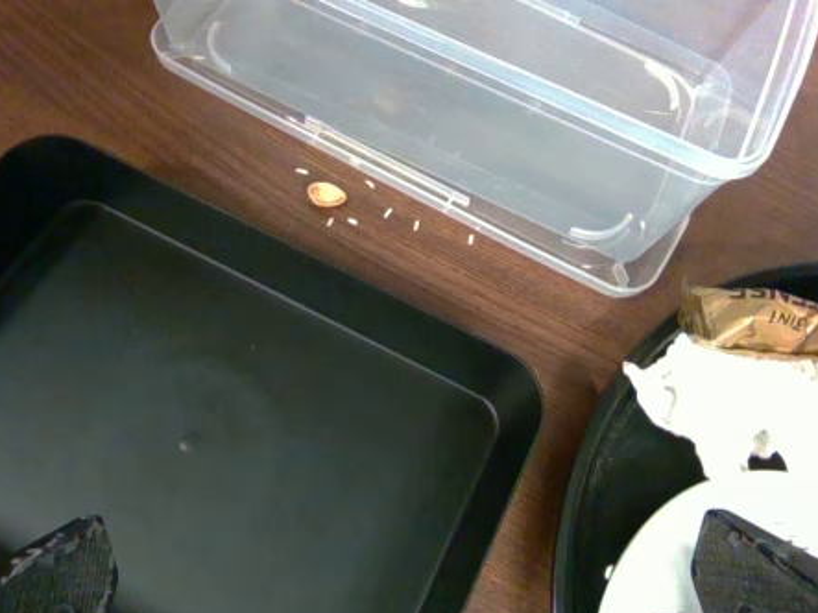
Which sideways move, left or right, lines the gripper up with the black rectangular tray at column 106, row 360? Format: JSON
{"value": "left"}
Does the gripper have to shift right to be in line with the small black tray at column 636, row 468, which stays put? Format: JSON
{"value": true}
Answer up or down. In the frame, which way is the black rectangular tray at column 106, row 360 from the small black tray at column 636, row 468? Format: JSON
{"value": "up"}
